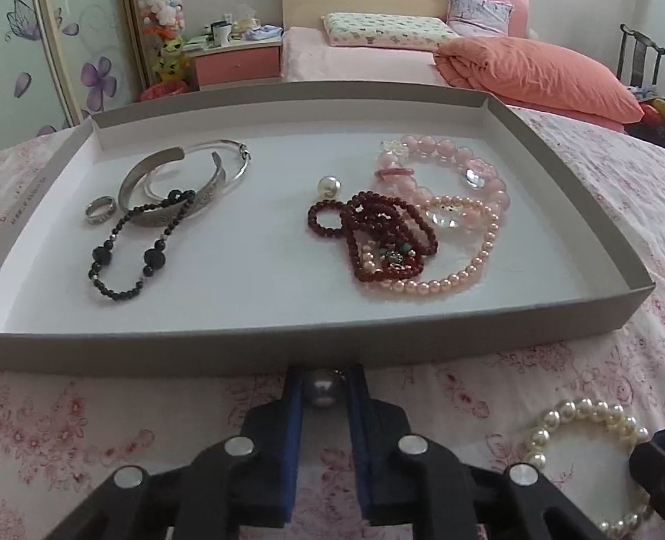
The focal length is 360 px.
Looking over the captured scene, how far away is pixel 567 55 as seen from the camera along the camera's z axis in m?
0.928

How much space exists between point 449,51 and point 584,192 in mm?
1330

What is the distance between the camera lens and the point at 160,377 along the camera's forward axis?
12.6cm

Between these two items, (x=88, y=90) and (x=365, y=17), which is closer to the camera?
(x=88, y=90)

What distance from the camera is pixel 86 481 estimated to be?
94 millimetres

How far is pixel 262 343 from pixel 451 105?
0.248 m

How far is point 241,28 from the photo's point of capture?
1.608 meters

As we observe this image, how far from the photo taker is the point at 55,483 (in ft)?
0.298

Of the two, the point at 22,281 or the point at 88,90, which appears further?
the point at 88,90

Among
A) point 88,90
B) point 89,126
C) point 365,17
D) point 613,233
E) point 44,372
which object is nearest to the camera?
point 44,372

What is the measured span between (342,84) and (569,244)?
19.2 centimetres

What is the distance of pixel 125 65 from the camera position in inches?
61.48

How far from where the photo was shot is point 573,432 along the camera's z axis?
11.1 cm

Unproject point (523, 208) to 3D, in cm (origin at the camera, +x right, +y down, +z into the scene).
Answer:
(11.8, -3.9, 20.0)

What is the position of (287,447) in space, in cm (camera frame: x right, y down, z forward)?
(-1.0, 4.2, 7.8)

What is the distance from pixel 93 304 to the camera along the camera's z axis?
147mm

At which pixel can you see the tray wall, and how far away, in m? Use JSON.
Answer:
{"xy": [268, 343], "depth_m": 0.108}

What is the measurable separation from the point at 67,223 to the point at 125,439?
0.509ft

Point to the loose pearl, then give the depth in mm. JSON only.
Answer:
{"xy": [322, 386], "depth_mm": 119}
